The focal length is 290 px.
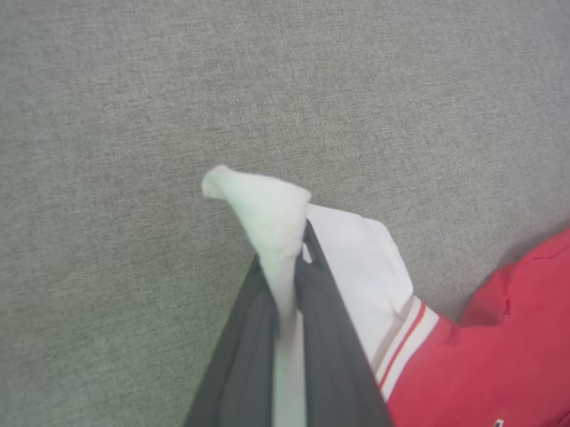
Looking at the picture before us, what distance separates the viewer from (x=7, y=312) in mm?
127

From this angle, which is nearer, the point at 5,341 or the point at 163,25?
the point at 5,341

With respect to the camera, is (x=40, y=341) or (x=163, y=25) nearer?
(x=40, y=341)

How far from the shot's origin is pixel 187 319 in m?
0.140

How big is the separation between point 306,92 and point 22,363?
185mm

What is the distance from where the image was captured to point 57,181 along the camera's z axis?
0.445ft

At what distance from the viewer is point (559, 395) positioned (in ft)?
0.580

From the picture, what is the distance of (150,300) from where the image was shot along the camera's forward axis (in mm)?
138

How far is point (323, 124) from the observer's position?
0.161 metres

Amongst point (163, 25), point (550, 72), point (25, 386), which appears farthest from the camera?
point (550, 72)

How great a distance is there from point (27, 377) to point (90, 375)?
25 millimetres

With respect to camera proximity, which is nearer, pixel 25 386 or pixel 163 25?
pixel 25 386

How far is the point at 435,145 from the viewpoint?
0.569ft

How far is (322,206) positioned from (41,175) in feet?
0.435

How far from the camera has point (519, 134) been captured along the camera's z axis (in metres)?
0.188

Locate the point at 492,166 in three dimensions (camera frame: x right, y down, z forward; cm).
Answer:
(13.6, -3.1, 18.0)

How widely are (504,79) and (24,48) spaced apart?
0.289 meters

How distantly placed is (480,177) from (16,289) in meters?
0.253

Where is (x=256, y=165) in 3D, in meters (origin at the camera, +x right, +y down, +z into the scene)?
(-0.015, -0.025, 0.152)

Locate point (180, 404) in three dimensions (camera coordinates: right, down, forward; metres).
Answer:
(-0.048, 0.088, 0.137)

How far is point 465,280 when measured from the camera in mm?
170

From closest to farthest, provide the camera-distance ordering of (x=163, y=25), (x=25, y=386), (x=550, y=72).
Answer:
(x=25, y=386)
(x=163, y=25)
(x=550, y=72)
